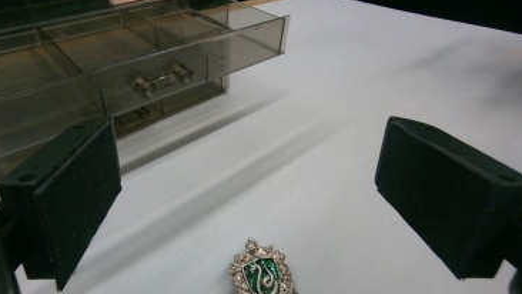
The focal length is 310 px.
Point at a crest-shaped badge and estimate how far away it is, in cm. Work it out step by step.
Location: (264, 277)
Opposite edges: (235, 284), (288, 269)
Apparent span = √((288 - 235)² + (284 - 269)²) = 55 px
Actual span ≈ 3.1 cm
Distance = focal length · actual span / apparent span = 310 · 3.1 / 55 = 17.5 cm
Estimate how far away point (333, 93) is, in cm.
34.4
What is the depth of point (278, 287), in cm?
16.5
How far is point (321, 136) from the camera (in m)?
0.280
